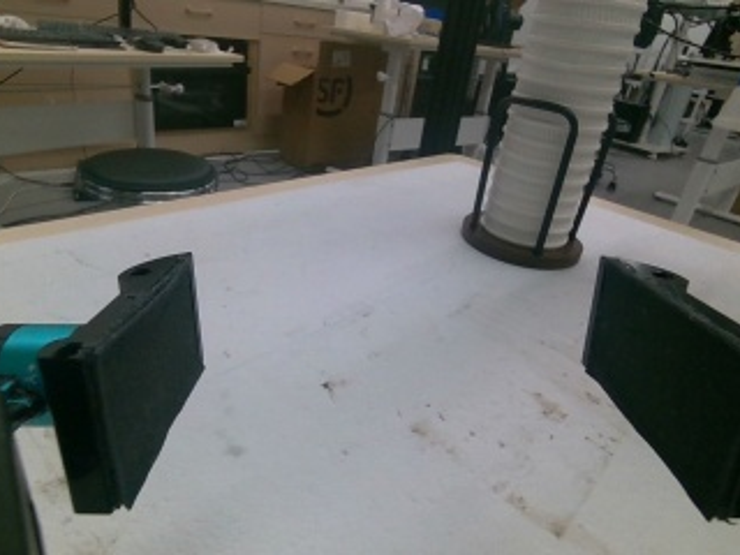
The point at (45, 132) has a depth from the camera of 165.2 cm.
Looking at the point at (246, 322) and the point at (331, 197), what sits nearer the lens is the point at (246, 322).
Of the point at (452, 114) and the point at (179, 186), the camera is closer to the point at (179, 186).
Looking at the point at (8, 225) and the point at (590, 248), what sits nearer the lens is the point at (590, 248).
